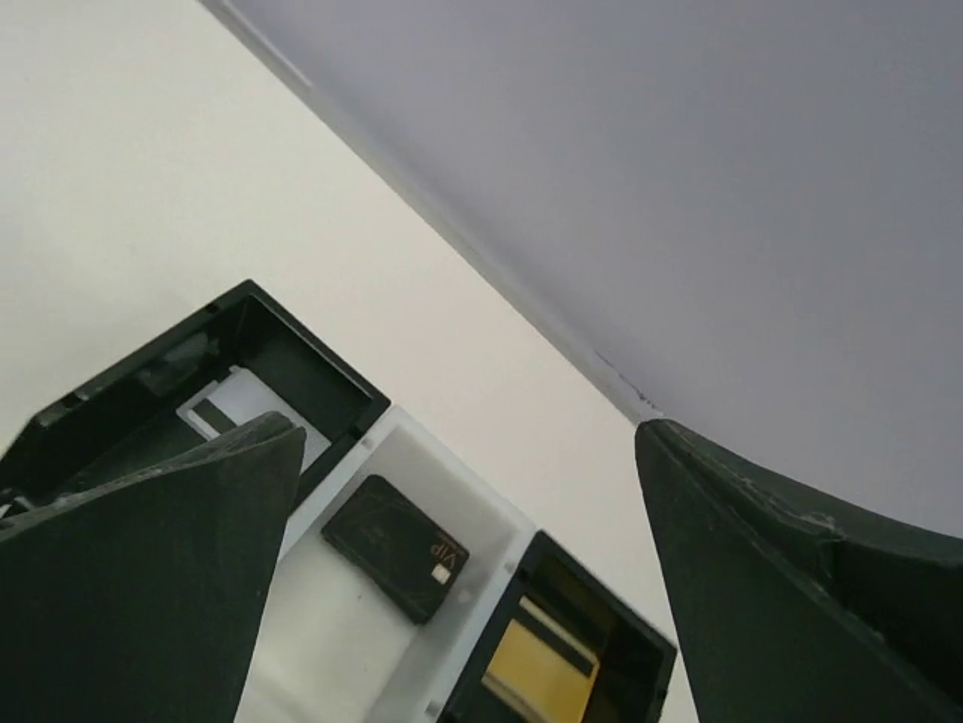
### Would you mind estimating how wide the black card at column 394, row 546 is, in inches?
My estimate is 2 in.

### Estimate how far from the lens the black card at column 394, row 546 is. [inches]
I'd estimate 15 in.

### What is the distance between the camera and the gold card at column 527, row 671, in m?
Depth: 0.38 m.

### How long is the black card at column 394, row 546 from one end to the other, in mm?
About 89 mm.

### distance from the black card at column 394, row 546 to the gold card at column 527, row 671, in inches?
Looks like 5 in.

